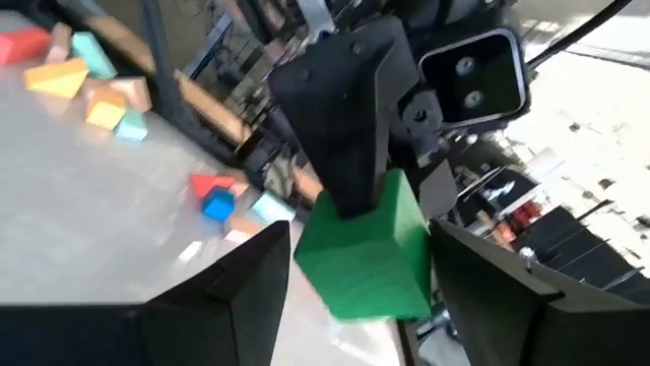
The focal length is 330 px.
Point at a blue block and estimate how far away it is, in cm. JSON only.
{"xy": [219, 198], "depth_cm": 41.2}
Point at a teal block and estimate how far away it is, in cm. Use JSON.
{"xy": [86, 49], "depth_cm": 40.6}
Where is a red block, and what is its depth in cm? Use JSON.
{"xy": [23, 45], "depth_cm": 35.1}
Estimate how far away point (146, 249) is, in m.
0.32
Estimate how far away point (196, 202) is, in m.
0.42
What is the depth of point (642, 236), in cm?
286.9
